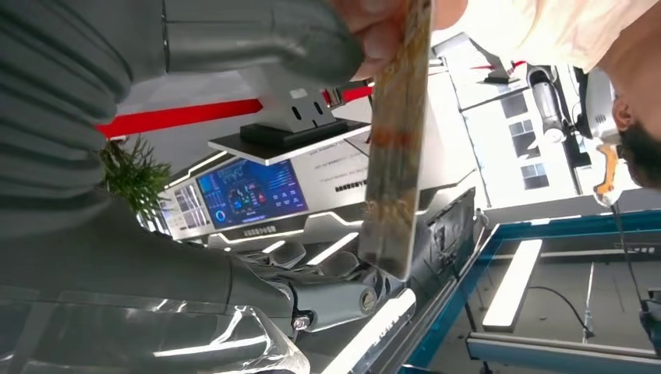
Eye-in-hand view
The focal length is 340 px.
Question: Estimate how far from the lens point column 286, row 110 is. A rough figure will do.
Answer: Roughly 42 inches from the viewpoint.

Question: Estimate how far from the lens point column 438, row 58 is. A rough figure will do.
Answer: Roughly 202 inches from the viewpoint.

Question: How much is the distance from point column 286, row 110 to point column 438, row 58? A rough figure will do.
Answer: 188 inches or so.

